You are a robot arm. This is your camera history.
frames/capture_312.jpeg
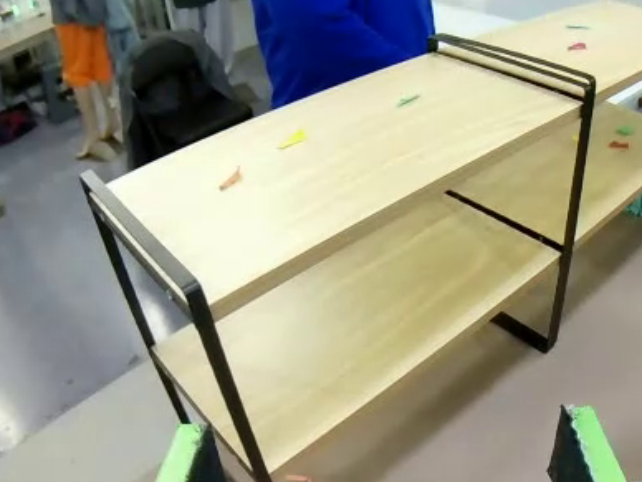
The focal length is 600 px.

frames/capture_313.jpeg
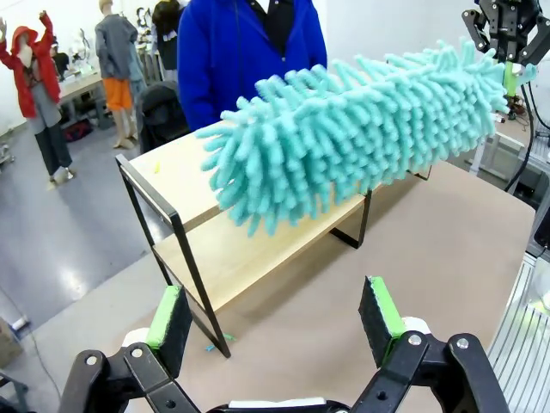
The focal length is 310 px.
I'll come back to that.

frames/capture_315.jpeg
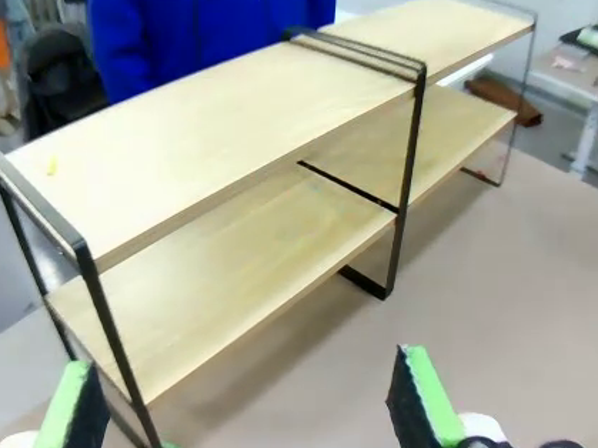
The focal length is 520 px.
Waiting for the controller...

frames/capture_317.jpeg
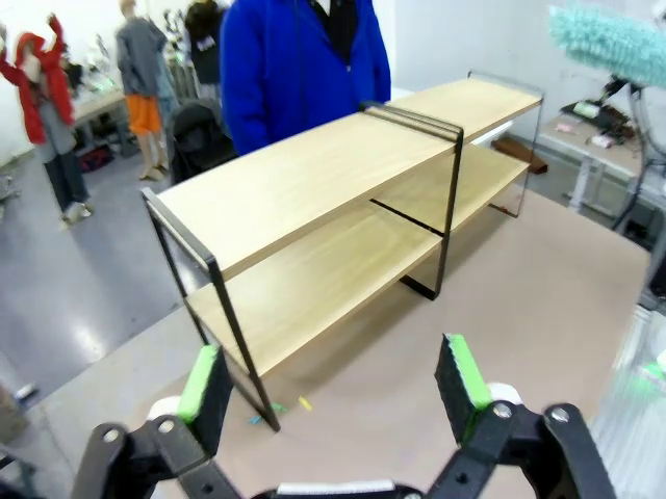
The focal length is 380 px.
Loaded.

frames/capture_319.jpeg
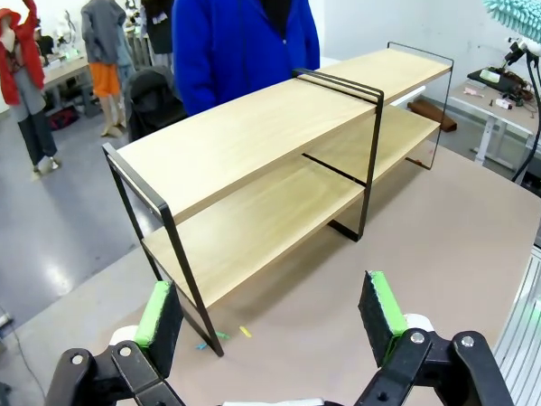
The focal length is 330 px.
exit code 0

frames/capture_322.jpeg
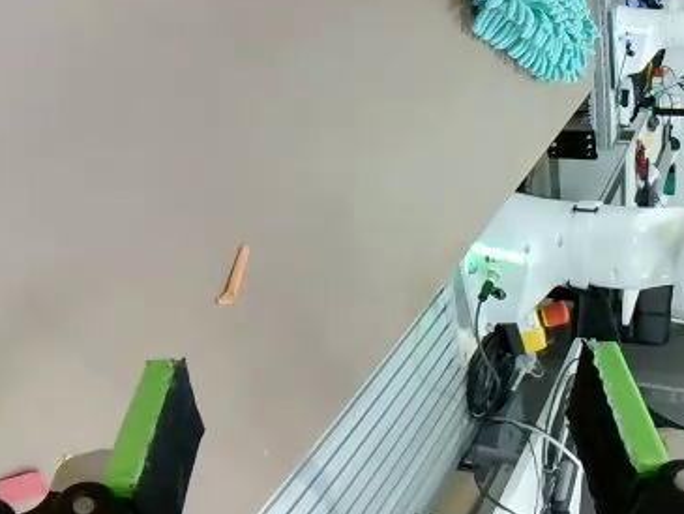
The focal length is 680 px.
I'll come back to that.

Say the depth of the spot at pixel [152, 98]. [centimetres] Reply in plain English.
The spot at pixel [152, 98] lies at roughly 26.4 cm from the camera.
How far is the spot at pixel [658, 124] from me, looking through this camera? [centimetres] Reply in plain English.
From where the picture was taken, the spot at pixel [658, 124] is about 226.6 cm away.
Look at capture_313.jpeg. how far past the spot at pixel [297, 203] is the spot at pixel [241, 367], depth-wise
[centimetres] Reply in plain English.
Depth-wise, the spot at pixel [241, 367] exceeds the spot at pixel [297, 203] by 32.4 cm.
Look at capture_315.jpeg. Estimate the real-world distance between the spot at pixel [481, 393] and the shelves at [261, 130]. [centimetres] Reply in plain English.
The actual distance between the spot at pixel [481, 393] and the shelves at [261, 130] is close to 44.8 cm.
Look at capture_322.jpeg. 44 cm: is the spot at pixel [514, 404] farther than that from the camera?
yes
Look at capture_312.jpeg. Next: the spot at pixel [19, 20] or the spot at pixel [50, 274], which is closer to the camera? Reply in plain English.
The nearer to the camera, of the spot at pixel [19, 20] and the spot at pixel [50, 274], is the spot at pixel [50, 274].
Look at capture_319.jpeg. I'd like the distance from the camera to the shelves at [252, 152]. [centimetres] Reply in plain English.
The shelves at [252, 152] appears at a camera distance of 42.2 cm.
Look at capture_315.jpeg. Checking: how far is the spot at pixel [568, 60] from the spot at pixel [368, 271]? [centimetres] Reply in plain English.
The vector from the spot at pixel [568, 60] to the spot at pixel [368, 271] has a length of 162.9 cm.
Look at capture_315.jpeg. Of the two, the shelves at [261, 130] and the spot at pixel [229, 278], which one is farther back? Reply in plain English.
Comparing how far the shelves at [261, 130] and the spot at pixel [229, 278] are from the camera, the farther is the spot at pixel [229, 278].
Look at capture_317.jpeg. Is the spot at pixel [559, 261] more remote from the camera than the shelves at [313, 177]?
yes
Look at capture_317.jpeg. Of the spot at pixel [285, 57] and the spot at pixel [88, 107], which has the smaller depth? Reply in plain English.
Of the spot at pixel [285, 57] and the spot at pixel [88, 107], the shallower in depth is the spot at pixel [285, 57].
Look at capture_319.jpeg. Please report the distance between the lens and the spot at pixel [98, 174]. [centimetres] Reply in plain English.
In camera coordinates, the spot at pixel [98, 174] has a depth of 260.7 cm.
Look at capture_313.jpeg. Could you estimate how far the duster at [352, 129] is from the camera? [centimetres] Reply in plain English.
The camera is separated from the duster at [352, 129] by 19.4 cm.
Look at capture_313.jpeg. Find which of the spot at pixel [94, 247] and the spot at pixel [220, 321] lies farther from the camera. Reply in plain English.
Seen from the camera, of the spot at pixel [94, 247] and the spot at pixel [220, 321] the further one is the spot at pixel [94, 247].
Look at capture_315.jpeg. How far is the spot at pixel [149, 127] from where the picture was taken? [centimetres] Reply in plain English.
The depth of the spot at pixel [149, 127] is 46.6 cm.
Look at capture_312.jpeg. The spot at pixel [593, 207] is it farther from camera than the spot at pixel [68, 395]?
no
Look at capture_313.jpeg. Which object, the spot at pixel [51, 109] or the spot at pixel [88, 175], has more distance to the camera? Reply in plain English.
In terms of distance to the camera, between the spot at pixel [51, 109] and the spot at pixel [88, 175] the larger belongs to the spot at pixel [88, 175].
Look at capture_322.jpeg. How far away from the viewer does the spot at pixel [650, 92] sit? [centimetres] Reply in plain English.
Seen from the camera, the spot at pixel [650, 92] lies at a depth of 209.8 cm.
